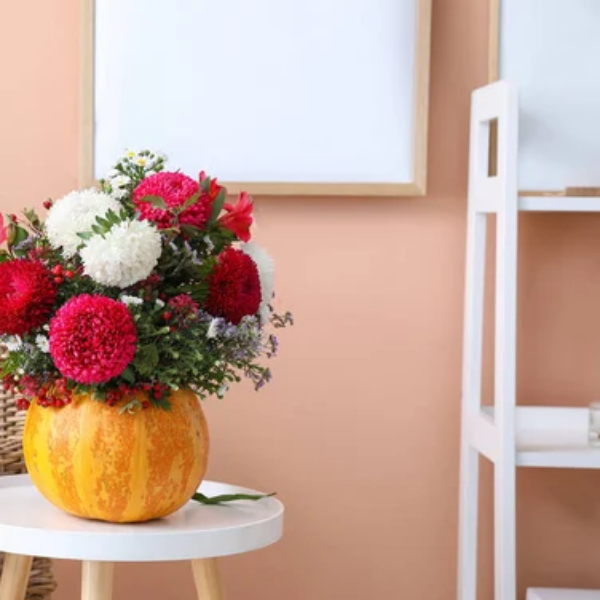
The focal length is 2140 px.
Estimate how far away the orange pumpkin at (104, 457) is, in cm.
236.0
